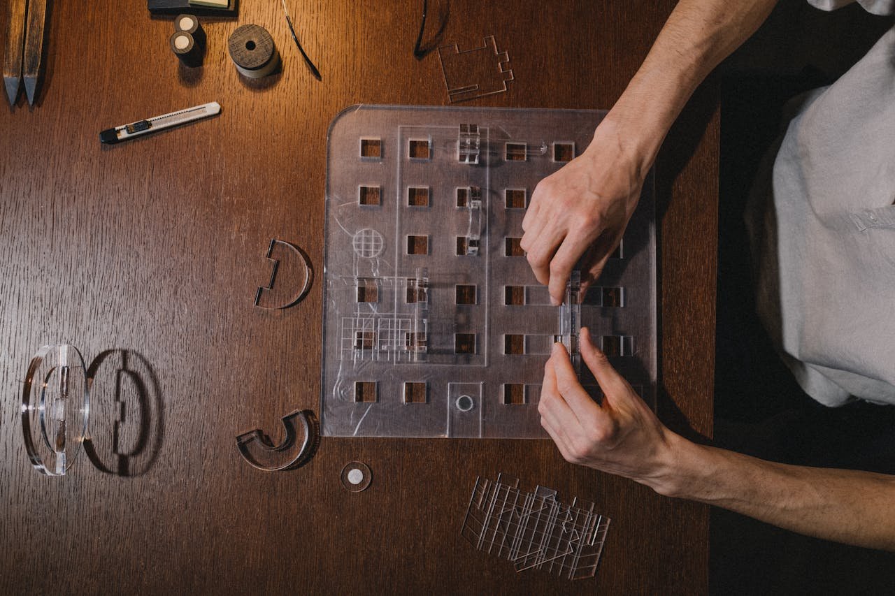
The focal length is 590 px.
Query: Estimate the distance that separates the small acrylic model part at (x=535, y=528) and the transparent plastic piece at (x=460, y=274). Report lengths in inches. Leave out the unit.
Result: 11.9
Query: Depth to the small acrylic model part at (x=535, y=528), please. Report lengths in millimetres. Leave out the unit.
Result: 677
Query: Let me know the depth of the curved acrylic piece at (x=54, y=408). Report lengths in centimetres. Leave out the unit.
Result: 66.5
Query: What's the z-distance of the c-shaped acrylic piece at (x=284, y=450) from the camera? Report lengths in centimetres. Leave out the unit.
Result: 67.9
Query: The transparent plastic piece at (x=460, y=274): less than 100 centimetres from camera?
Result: yes
